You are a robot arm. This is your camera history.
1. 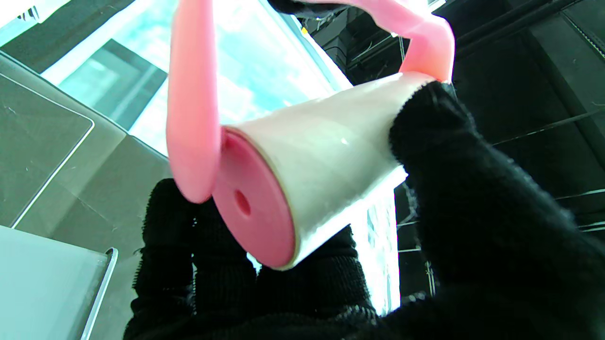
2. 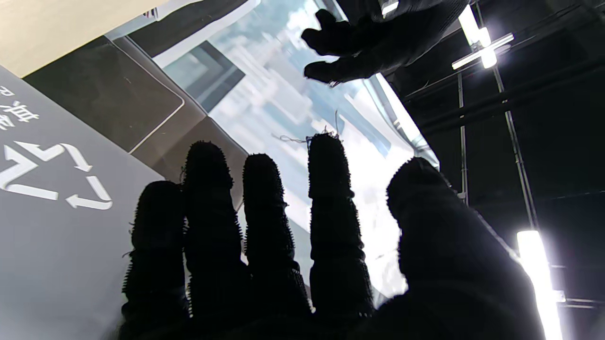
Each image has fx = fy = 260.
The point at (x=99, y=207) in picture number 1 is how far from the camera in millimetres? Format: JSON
{"value_mm": 412}

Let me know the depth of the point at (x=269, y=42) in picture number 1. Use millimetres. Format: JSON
{"value_mm": 898}

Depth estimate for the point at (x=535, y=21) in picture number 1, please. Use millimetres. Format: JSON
{"value_mm": 2458}

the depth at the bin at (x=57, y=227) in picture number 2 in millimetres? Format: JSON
{"value_mm": 186}

